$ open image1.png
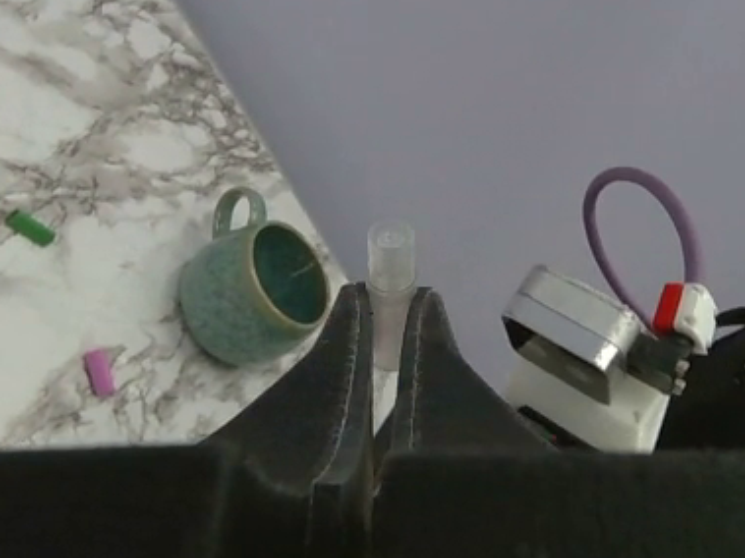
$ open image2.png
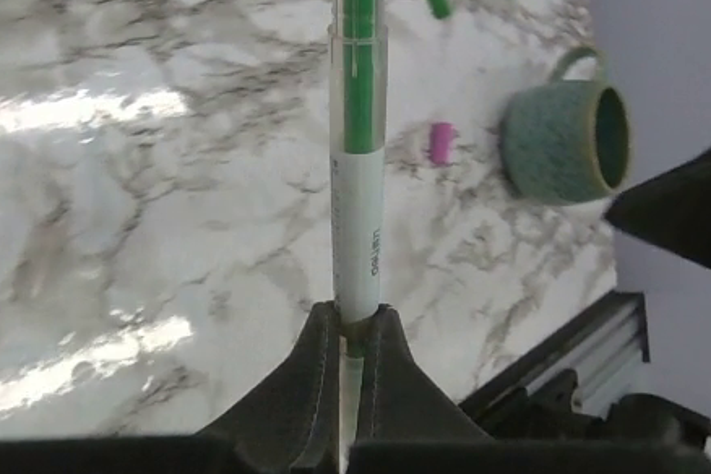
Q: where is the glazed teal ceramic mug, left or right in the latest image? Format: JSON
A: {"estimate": "right"}
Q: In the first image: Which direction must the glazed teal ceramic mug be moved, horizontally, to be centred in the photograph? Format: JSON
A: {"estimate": "right"}
